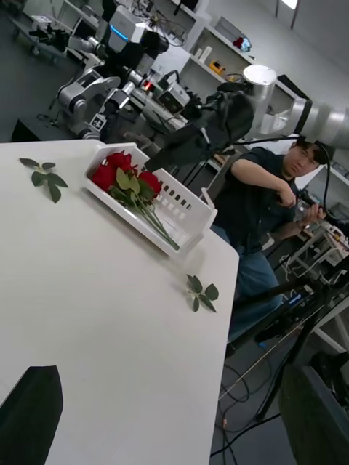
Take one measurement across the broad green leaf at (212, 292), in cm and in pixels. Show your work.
Actual size: about 4.0 cm
Endpoints: (207, 287), (218, 298)
Apparent size = sqrt((218 - 207)^2 + (298 - 287)^2) = 16 px
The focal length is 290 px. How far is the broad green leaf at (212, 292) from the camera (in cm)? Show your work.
Distance from the camera = focal length * actual size / apparent size = 290 * 4.0 / 16 = 72.5 cm
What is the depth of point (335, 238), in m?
3.487
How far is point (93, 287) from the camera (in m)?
0.533
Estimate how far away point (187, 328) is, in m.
0.608
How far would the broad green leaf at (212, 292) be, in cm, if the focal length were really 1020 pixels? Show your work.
Distance from the camera = focal length * actual size / apparent size = 1020 * 4.0 / 16 = 255.0 cm
